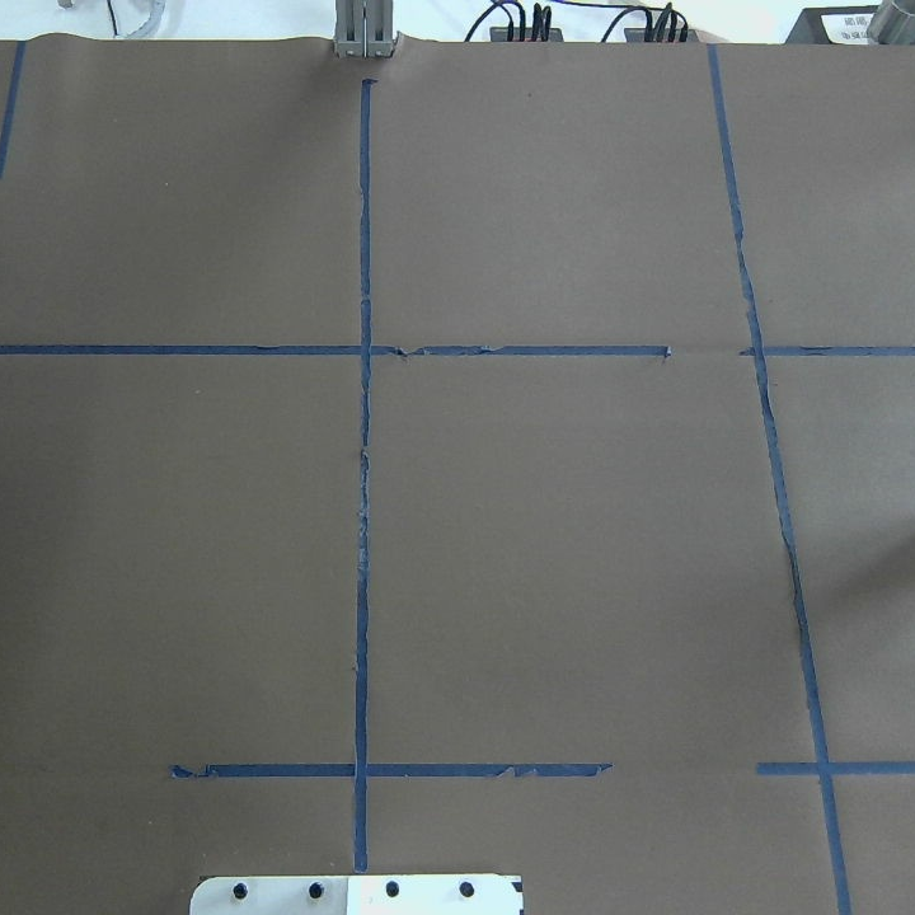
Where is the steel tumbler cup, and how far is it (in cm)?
(891, 24), 107.4 cm
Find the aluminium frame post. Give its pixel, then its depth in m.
(362, 28), 0.992 m
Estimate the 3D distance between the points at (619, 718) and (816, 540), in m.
0.254
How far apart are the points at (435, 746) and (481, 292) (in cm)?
45.3
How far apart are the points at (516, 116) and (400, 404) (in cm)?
38.4
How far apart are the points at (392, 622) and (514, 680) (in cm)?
11.9
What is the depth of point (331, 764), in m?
0.758
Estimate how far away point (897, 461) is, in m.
0.859
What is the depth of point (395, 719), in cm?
76.6
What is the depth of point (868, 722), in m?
0.774
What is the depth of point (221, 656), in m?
0.789
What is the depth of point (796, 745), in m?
0.765
